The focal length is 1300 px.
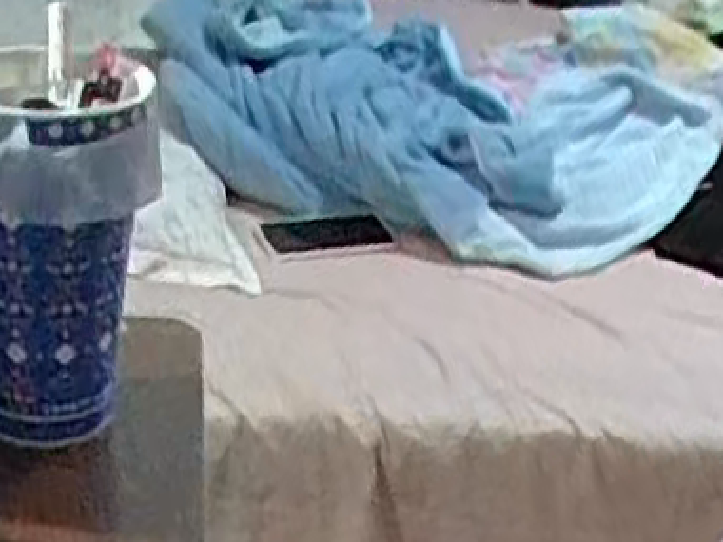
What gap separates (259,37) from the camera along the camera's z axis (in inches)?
66.34

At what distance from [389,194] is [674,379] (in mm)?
438

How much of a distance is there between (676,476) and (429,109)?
24.06 inches

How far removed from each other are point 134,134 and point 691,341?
0.98m

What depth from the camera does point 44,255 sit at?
1.726 feet

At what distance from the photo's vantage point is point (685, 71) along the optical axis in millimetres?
2052

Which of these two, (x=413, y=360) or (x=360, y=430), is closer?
(x=360, y=430)

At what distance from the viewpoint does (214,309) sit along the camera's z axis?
1.37 m

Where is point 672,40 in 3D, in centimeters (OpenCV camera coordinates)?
(51.5, -38.1, 216.1)

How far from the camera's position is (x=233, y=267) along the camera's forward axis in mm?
1459

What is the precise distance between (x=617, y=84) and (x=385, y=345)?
77.5 centimetres

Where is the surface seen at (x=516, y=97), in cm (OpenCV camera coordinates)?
(22.1, -24.7, 185.8)

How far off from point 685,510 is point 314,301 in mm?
451

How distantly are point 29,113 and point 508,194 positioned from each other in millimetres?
1163

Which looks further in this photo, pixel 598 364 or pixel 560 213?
pixel 560 213

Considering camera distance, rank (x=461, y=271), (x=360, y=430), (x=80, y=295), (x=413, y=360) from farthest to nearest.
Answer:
(x=461, y=271), (x=413, y=360), (x=360, y=430), (x=80, y=295)

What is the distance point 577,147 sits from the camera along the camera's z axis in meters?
1.77

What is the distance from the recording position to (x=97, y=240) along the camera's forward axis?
537mm

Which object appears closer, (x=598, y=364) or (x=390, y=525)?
(x=390, y=525)

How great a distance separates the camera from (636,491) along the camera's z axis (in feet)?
4.30

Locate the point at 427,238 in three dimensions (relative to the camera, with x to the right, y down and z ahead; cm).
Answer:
(8.0, -3.9, 157.8)

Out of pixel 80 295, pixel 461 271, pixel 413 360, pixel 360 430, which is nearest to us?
pixel 80 295

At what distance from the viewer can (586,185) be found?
1685mm
